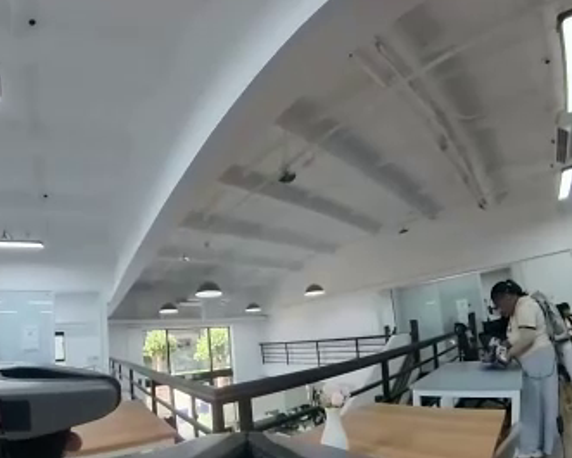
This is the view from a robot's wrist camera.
Prompt: Measure the surface at (95, 142) to the surface at (178, 349), straight line.
Response: That's roughly 552 centimetres.

Prompt: Measure the surface at (322, 254) to the surface at (408, 339), straight line.
Response: That's roughly 335 centimetres.

Prompt: Measure the surface at (37, 419) to the surface at (381, 132), straight line.
Response: That's roughly 397 centimetres.

Prompt: How far into the scene is the surface at (194, 201), counting from the camera?
Response: 172 centimetres, roughly.

Prompt: Need depth of the surface at (381, 132) from the camera.
Response: Its depth is about 352 centimetres.

